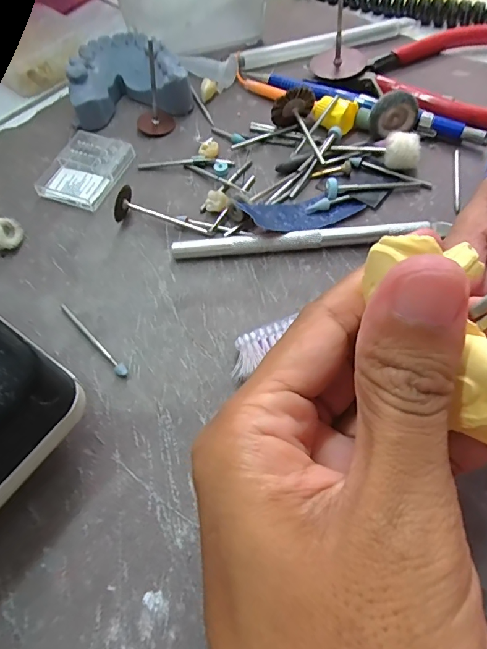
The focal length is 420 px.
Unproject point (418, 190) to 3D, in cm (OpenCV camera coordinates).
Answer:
(8.6, -6.6, 20.8)

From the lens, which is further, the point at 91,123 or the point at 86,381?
the point at 91,123

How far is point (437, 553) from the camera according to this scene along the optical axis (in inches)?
2.93

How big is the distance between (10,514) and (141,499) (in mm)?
44

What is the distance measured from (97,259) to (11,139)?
10.8cm

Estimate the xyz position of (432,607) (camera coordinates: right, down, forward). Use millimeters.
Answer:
(32, 47, 71)

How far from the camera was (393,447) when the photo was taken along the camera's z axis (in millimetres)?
82

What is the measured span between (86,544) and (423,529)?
111 mm

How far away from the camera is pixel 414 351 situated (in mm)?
84

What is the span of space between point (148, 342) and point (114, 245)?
0.056 m

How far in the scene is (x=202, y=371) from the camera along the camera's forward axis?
16.7 centimetres

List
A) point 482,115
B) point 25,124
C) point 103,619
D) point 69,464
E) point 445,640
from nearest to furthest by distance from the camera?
point 445,640 < point 103,619 < point 69,464 < point 482,115 < point 25,124

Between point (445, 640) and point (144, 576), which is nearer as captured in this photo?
point (445, 640)

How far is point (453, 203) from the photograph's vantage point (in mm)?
203

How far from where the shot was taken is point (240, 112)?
24.3cm

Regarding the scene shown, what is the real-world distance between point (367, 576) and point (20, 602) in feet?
0.379

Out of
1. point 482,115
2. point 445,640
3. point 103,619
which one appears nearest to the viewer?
point 445,640

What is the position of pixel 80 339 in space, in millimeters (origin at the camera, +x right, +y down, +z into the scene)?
(-68, 6, 175)

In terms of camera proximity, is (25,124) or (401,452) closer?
(401,452)

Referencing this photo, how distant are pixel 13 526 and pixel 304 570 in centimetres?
11.0

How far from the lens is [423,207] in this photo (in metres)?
0.202

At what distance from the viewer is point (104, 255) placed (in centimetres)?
19.7

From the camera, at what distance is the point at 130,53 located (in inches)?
9.74
